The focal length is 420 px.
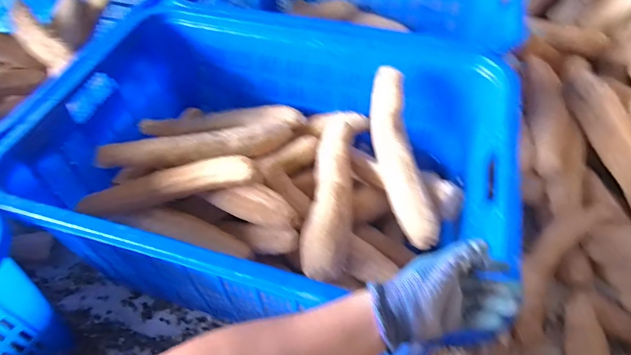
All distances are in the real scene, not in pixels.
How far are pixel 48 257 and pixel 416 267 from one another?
0.945 metres

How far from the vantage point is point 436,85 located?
0.908 metres

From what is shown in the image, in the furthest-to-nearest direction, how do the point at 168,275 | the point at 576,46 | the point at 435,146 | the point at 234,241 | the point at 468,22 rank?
the point at 468,22 > the point at 576,46 > the point at 435,146 > the point at 234,241 > the point at 168,275

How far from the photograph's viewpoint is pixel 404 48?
34.52 inches

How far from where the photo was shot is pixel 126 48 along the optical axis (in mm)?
903

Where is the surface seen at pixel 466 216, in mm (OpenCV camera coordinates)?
(262, 67, 750)

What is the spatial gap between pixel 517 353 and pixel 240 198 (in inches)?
24.44

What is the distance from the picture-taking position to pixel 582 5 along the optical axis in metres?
1.260

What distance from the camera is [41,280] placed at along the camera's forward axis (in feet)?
3.164

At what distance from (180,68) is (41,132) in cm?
38.4

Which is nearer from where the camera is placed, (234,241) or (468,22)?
(234,241)

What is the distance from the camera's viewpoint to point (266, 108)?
3.318 feet

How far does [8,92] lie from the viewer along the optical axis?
1.114 meters

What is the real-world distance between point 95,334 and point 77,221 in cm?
40.3

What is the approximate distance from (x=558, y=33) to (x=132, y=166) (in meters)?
1.117

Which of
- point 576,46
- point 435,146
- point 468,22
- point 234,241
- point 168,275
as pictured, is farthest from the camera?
point 468,22

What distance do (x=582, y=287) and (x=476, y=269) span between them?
24.28 inches

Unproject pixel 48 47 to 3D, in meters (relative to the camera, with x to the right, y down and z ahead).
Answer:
(-0.635, -0.310, 0.965)

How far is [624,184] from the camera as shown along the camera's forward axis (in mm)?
931

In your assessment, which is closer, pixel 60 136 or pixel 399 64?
pixel 60 136

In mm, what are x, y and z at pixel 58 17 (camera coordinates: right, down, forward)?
(-732, -454, 1154)

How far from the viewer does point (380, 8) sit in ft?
4.702

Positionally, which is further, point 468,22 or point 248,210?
point 468,22
